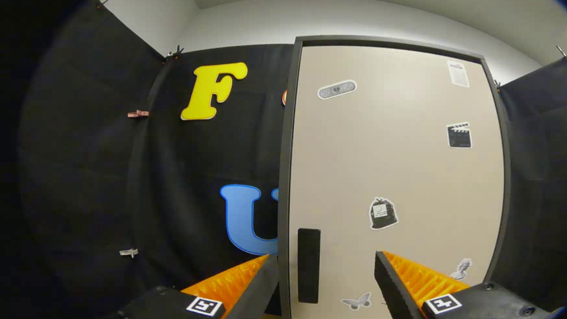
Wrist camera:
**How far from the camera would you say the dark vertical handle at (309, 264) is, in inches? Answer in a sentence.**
Seen from the camera, the dark vertical handle at (309, 264) lies at a depth of 11.4 inches.

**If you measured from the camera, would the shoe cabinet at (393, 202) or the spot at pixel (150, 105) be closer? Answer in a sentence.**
From the camera's viewpoint, the closer of the shoe cabinet at (393, 202) and the spot at pixel (150, 105) is the shoe cabinet at (393, 202).

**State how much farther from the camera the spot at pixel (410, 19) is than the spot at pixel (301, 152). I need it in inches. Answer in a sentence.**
The spot at pixel (410, 19) is more remote from the camera than the spot at pixel (301, 152) by 20.2 inches.

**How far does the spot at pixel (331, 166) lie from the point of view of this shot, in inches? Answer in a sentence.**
From where the picture was taken, the spot at pixel (331, 166) is about 11.7 inches away.

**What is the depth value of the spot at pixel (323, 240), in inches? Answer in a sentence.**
Measured from the camera, the spot at pixel (323, 240) is 11.3 inches away.

